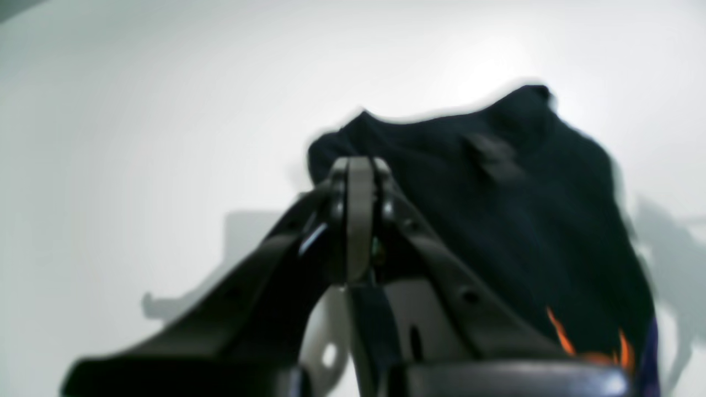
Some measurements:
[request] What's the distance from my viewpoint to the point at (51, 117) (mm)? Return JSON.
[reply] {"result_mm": 246}
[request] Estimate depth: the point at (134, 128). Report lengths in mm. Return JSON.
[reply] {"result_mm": 248}
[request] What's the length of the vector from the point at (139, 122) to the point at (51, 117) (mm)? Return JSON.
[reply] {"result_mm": 74}
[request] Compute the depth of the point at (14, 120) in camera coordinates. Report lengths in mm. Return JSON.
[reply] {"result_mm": 244}
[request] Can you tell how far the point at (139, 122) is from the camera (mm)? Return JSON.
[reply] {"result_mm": 249}
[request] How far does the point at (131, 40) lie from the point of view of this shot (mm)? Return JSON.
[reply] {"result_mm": 265}
